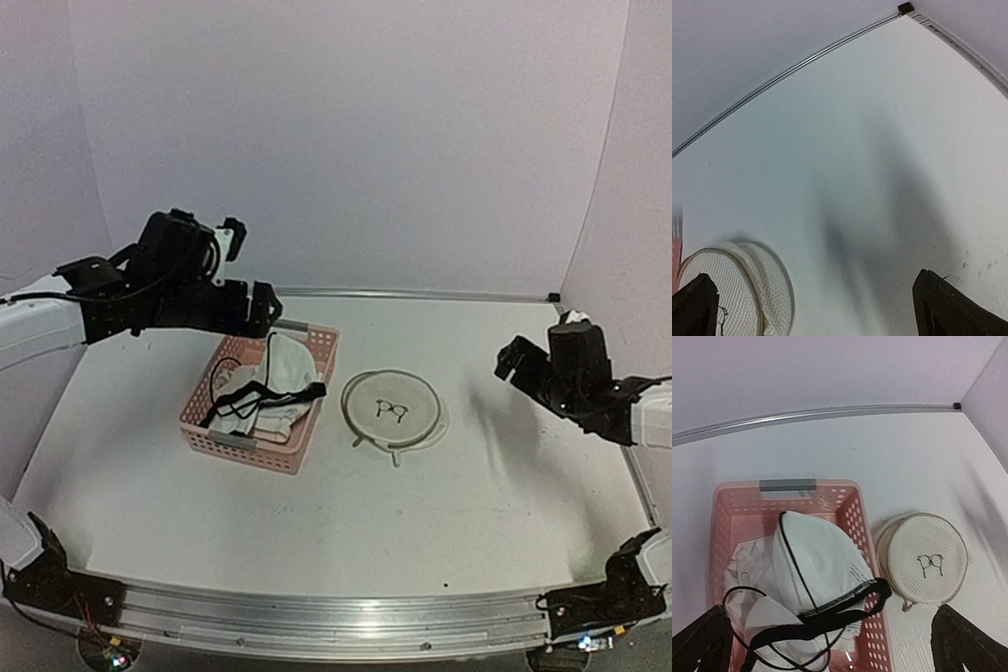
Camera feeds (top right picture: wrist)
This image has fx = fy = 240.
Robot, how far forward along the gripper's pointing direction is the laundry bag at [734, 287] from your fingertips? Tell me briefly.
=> I'd say 9.6 centimeters.
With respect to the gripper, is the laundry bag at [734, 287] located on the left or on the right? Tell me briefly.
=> Left, no doubt.
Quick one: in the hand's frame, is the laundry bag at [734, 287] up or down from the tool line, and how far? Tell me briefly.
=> A correction of 14.1 centimeters down.
